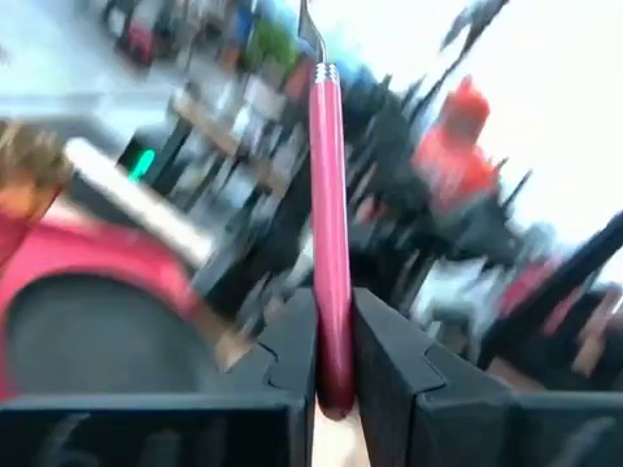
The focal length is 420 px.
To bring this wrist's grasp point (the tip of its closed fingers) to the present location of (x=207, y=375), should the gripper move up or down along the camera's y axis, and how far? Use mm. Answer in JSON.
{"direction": "down", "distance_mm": 152}

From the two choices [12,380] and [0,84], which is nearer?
[12,380]

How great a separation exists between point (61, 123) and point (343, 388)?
3.307 meters

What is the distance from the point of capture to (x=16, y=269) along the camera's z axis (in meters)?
0.471

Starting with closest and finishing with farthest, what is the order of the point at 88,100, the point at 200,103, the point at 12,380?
the point at 12,380
the point at 200,103
the point at 88,100

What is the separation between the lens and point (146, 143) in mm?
2192

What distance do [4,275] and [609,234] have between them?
2.469 feet

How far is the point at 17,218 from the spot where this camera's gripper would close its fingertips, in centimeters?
39.9

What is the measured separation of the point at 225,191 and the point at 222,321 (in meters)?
2.131

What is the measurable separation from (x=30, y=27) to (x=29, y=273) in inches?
177.94

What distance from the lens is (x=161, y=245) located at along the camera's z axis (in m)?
0.699

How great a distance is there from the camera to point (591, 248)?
1.915 feet

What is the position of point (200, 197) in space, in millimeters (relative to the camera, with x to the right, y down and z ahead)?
(-733, -235, 2754)

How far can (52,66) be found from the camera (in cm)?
348.1

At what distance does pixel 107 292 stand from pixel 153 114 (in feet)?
13.594

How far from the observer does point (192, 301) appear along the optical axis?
2.110 ft

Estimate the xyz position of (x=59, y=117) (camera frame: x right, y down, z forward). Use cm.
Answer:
(-176.2, -81.1, 286.1)

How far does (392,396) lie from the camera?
0.073 meters

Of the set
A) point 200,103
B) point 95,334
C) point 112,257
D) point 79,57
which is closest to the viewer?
point 95,334

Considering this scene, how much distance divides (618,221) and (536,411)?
0.656 metres

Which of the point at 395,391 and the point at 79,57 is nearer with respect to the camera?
the point at 395,391

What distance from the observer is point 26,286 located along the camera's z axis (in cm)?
41.5

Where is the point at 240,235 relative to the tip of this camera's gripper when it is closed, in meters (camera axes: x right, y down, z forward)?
(-0.121, -0.017, 0.566)

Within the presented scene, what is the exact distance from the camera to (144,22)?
5.104m

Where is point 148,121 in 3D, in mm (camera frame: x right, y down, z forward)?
(-1569, -1080, 3993)

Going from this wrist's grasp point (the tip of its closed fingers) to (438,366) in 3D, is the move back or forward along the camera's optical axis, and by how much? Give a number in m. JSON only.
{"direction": "back", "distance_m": 0.043}

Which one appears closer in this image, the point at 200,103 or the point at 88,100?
the point at 200,103
